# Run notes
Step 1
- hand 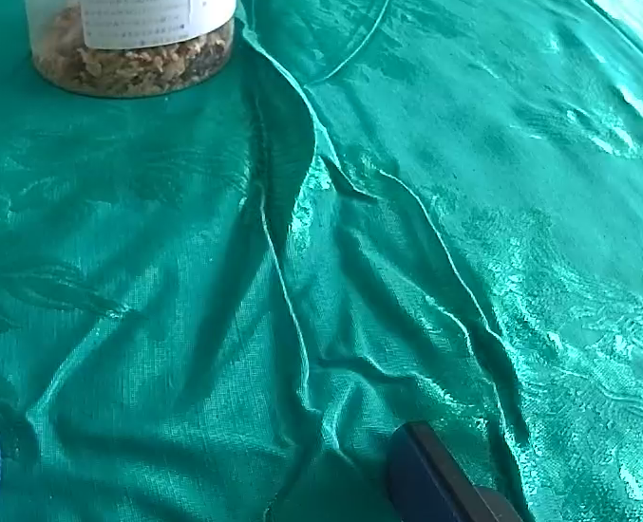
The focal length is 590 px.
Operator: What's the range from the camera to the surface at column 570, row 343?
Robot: The depth is 152 mm.
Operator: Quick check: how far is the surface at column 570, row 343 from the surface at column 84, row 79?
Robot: It comes to 180 mm.
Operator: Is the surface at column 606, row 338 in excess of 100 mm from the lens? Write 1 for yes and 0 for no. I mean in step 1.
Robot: 1
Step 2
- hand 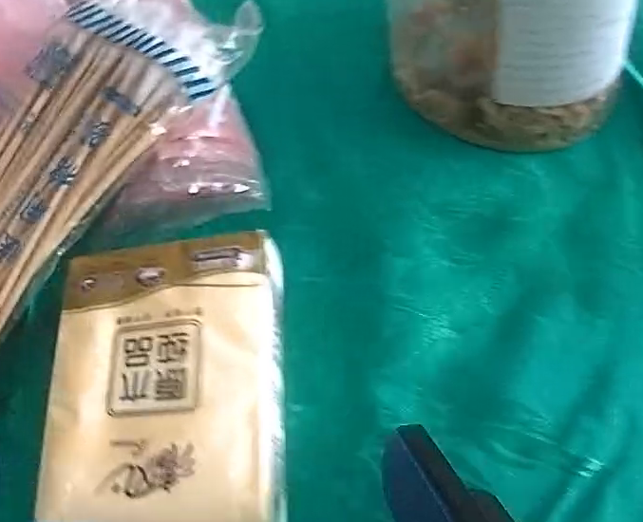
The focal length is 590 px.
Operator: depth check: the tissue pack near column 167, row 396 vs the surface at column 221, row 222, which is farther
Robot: Probably the surface at column 221, row 222.
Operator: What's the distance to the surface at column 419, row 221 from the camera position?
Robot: About 172 mm.
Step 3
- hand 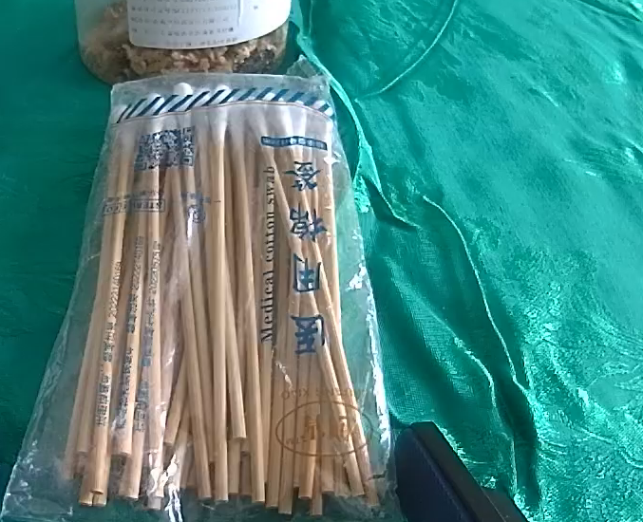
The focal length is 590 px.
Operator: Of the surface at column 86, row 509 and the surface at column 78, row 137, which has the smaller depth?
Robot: The surface at column 86, row 509 is nearer the lens.
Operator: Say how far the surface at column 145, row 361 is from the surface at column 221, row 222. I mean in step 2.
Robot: They're about 62 mm apart.
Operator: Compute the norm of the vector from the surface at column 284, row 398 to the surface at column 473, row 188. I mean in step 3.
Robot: roughly 107 mm
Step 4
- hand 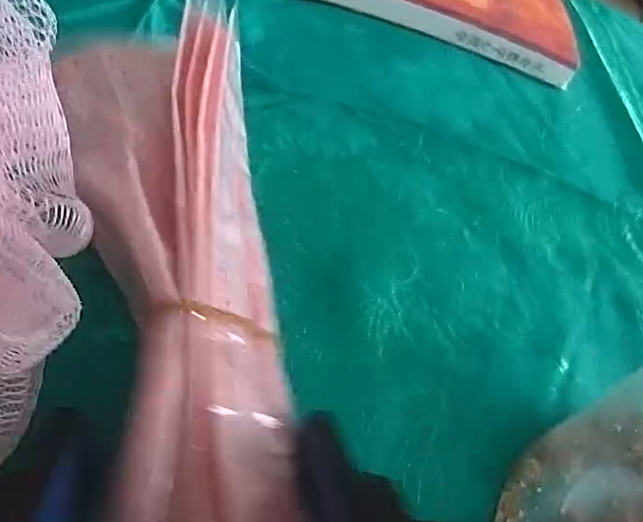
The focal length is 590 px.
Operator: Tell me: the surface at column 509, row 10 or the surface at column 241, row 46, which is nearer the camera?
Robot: It looks like the surface at column 241, row 46 is nearer.
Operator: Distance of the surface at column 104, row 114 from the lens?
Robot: That's 148 mm.
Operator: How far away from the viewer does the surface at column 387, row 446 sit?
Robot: Looks like 138 mm.
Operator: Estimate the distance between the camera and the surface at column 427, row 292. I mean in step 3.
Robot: Somewhere near 154 mm.
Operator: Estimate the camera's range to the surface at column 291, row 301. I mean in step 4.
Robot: The depth is 154 mm.
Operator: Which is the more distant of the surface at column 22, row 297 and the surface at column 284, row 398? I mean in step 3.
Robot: The surface at column 22, row 297, it's more distant.
